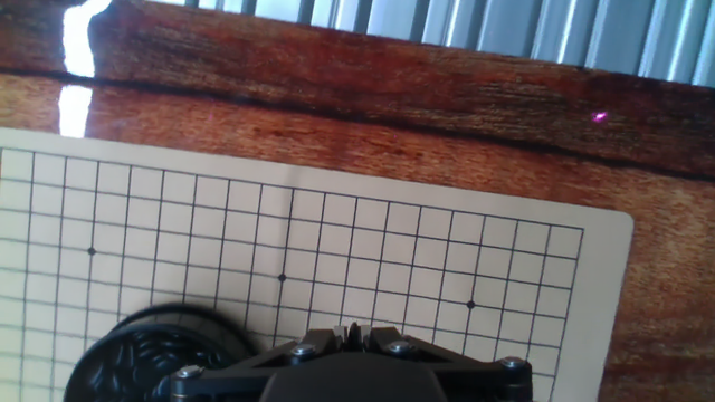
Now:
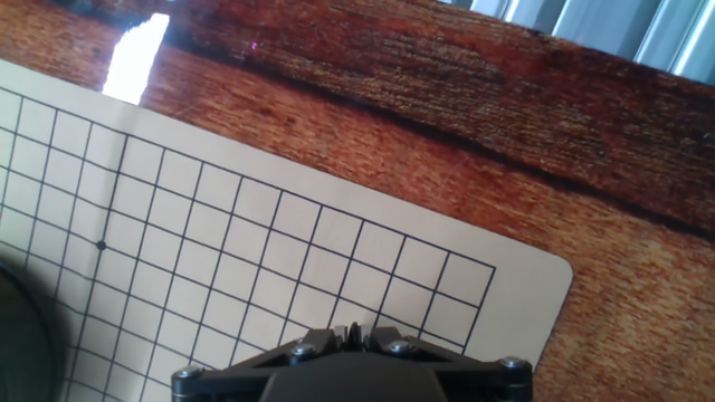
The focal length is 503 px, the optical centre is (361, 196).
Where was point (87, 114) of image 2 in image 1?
[257, 179]
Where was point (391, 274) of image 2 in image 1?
[512, 249]
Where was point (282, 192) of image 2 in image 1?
[421, 208]
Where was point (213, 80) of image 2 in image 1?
[356, 136]
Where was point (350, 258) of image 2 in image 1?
[479, 245]
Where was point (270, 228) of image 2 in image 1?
[416, 235]
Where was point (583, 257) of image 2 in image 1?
[637, 209]
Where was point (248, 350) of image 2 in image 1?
[413, 330]
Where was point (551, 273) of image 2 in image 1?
[618, 224]
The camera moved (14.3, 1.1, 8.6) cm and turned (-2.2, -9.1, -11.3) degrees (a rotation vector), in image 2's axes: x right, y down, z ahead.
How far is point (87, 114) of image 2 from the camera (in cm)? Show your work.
Same point in image 1: (257, 179)
Lens distortion: small
With the camera's turn undone = (257, 179) rotated by (2.2, 9.1, 11.3) degrees = (345, 148)
Shift in x = 345 − 87 = 258 px
Pixels from centre = 345 − 361 = -16 px
Depth = (focal length × move right − pixels from centre × move ahead) ÷ shift = (503 × 14.3 − (-16) × 8.6) ÷ 258 = (7192.9 − (-137.6)) ÷ 258 = 7330.5 ÷ 258 = 28.4 cm
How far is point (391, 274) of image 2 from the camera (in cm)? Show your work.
Same point in image 1: (512, 249)
Lens distortion: small
With the camera's turn undone = (512, 249) rotated by (2.2, 9.1, 11.3) degrees = (590, 271)
Shift in x = 590 − 391 = 199 px
Pixels from centre = 590 − 361 = 229 px
Depth = (focal length × move right − pixels from centre × move ahead) ÷ shift = (503 × 14.3 − 229 × 8.6) ÷ 199 = (7192.9 − 1969.4) ÷ 199 = 5223.5 ÷ 199 = 26.2 cm
